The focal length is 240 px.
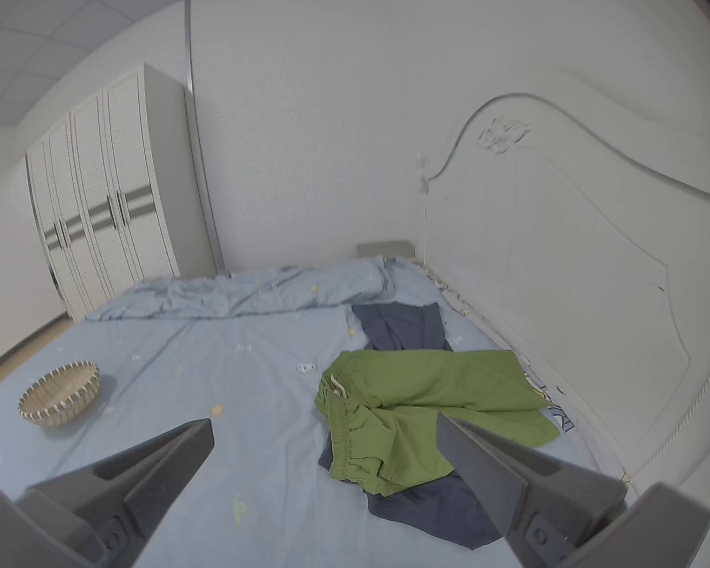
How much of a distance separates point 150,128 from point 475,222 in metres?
1.812

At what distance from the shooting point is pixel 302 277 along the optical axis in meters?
1.006

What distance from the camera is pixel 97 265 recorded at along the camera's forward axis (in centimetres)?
122.8

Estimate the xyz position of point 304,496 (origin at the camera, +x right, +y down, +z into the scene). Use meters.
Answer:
(-0.065, 0.318, 0.277)

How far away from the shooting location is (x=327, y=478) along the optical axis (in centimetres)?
30.7

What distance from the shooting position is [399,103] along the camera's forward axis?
1522 mm

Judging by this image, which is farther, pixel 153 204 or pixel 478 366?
pixel 153 204

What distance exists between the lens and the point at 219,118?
146.0cm

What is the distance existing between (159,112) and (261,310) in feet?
5.113

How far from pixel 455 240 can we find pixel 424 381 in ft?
2.183

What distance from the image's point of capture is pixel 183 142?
1.376 metres

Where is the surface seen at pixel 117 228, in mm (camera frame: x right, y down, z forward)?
(-1615, -427, 1170)

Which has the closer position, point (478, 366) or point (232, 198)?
point (478, 366)

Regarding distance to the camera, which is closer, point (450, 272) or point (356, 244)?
point (450, 272)

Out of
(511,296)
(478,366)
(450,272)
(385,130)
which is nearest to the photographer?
(478,366)

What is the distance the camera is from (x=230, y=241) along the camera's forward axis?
1.806 m

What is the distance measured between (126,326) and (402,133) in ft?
6.823

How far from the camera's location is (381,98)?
154.3 cm

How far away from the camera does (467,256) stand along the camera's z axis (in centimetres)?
84.9

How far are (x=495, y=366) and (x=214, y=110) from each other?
2.239 metres

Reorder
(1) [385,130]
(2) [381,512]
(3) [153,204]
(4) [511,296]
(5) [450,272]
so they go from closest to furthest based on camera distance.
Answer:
(2) [381,512]
(4) [511,296]
(5) [450,272]
(3) [153,204]
(1) [385,130]

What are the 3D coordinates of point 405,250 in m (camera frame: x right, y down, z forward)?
(0.336, -0.222, 1.614)

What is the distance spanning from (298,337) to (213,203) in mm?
1589
